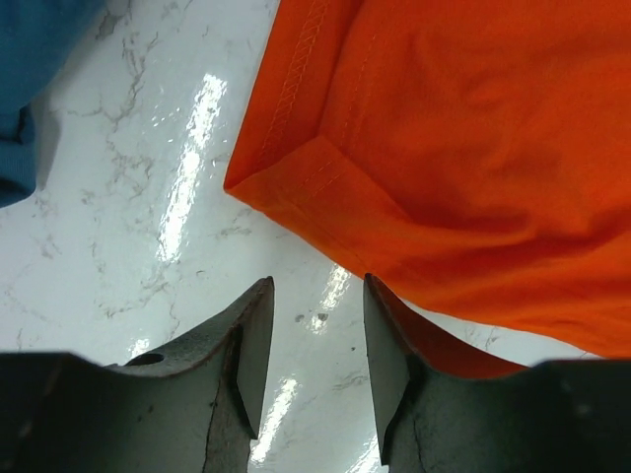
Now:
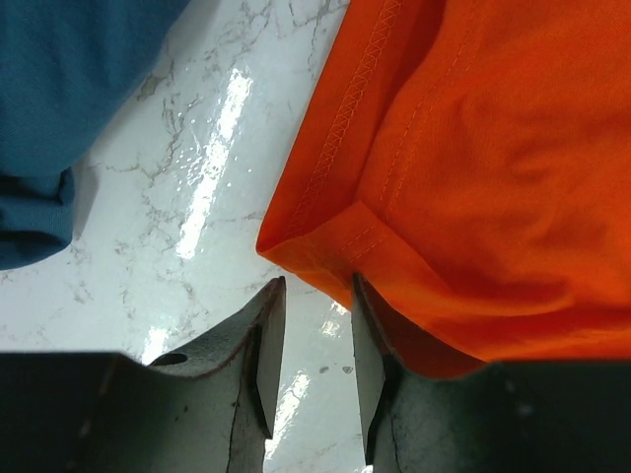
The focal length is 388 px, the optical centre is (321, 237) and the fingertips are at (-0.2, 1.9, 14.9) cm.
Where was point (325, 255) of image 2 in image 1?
[290, 188]
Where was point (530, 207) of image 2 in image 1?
[486, 138]
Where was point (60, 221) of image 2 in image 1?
[22, 165]
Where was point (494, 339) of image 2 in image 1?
[461, 273]
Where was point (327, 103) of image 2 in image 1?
[286, 41]
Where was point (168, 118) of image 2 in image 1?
[128, 59]
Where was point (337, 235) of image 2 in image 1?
[301, 166]
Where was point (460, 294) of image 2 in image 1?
[425, 228]
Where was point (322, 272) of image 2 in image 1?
[289, 207]
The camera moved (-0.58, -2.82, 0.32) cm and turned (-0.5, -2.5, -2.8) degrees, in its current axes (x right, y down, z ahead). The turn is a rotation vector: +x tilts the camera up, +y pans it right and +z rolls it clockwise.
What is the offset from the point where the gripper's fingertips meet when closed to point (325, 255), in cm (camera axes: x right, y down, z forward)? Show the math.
Same point in image 1: (290, 188)
Lens distortion: small
Without the rotation = (290, 188) rotated by (0.5, 2.5, 2.8) degrees = (309, 184)
Parallax in y = 184 - 255 = -71 px
Pixels from centre = 184 - 237 = -53 px
Depth = (focal length × move down - pixels from centre × move ahead) / parallax = (388 × (-2.82) - (-53) × 0.32) / (-71) = (-1094.16 - (-16.96)) / (-71) = -1077.2 / (-71) = 15.2 cm
Right of the camera = (x - centre x) × depth / focal length = (325 - 321) × 15.2 / 388 = 0.2 cm
Down from the camera = (y - centre y) × depth / focal length = (255 - 237) × 15.2 / 388 = 0.7 cm
From the fingertips = (right, down, depth) - fingertips = (0.2, 0.7, 15.2) - (-0.2, 1.9, 14.9) = (0.4, -1.2, 0.3) cm
Would closing now pinch that exact spot? maybe
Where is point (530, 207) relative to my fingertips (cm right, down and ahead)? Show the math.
Same point in image 1: (486, 138)
Lens distortion: small
Without the rotation = (486, 138) rotated by (0.5, 2.5, 2.8) degrees = (512, 141)
Parallax in y = 141 - 207 = -66 px
Pixels from centre = 141 - 237 = -96 px
Depth = (focal length × move down - pixels from centre × move ahead) / parallax = (388 × (-2.82) - (-96) × 0.32) / (-66) = (-1094.16 - (-30.72)) / (-66) = -1063.44 / (-66) = 16.1 cm
Right of the camera = (x - centre x) × depth / focal length = (530 - 321) × 16.1 / 388 = 8.7 cm
Down from the camera = (y - centre y) × depth / focal length = (207 - 237) × 16.1 / 388 = -1.2 cm
From the fingertips = (right, down, depth) - fingertips = (8.7, -1.2, 16.1) - (-0.2, 1.9, 14.9) = (8.9, -3.1, 1.2) cm
Would closing now pinch that exact spot? no
